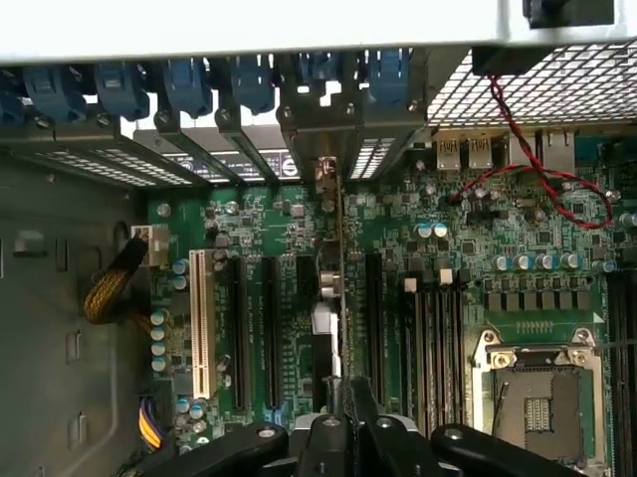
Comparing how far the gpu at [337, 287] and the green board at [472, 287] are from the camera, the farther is the green board.
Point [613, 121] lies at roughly 7.8 inches from the camera.
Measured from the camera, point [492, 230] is 9.2 inches away.
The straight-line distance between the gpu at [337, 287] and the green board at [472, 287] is 4.2 inches.
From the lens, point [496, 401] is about 9.1 inches away.
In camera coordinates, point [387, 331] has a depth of 9.3 inches.
